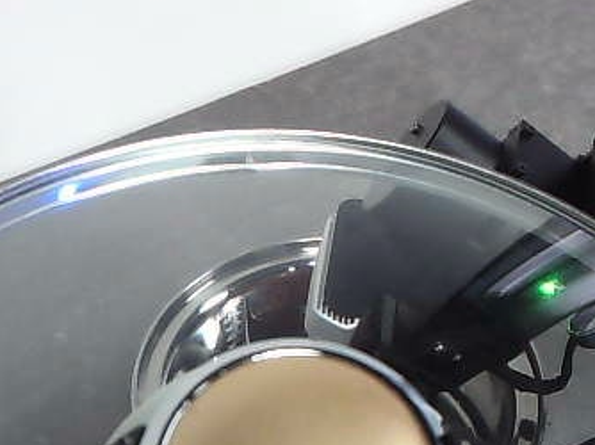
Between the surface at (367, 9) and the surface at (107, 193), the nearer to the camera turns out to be the surface at (107, 193).
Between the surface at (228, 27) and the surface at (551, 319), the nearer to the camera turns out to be the surface at (551, 319).
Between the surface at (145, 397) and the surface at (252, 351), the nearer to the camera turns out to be the surface at (252, 351).
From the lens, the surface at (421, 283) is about 9in away.
